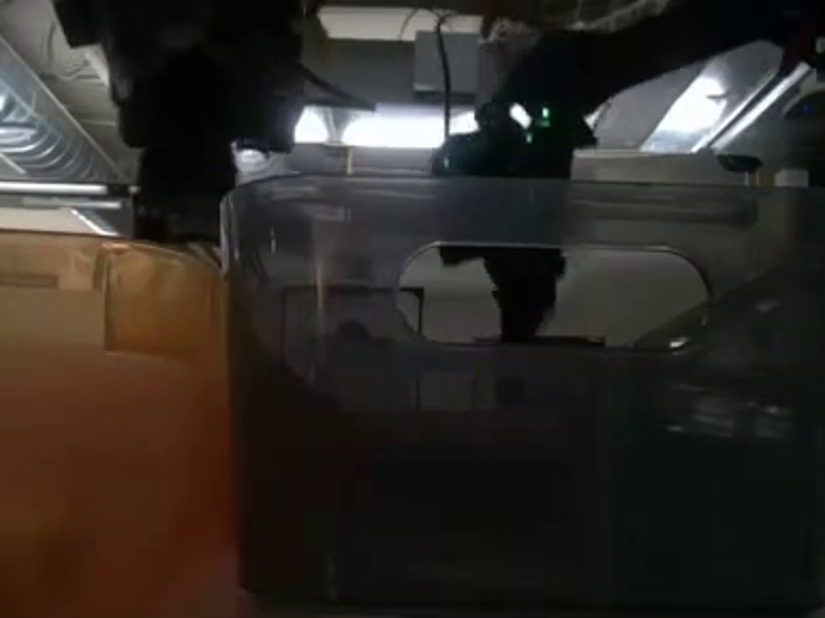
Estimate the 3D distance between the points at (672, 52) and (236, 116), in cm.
37.1
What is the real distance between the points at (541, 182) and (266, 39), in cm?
25.3
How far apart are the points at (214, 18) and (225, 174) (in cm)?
8.6
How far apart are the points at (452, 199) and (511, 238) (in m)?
0.094
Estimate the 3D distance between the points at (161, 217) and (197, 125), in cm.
11.1
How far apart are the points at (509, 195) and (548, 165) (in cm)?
4.1
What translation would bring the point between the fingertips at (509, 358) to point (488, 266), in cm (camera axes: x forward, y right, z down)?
-3.6, -2.3, -7.4
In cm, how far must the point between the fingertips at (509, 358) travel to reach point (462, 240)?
11.1
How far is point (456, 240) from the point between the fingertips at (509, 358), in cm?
11.3
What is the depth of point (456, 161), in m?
0.652
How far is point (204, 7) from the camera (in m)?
0.372
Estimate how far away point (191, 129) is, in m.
0.381
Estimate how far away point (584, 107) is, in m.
0.630
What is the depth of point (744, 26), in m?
0.536
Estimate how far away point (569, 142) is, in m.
0.616
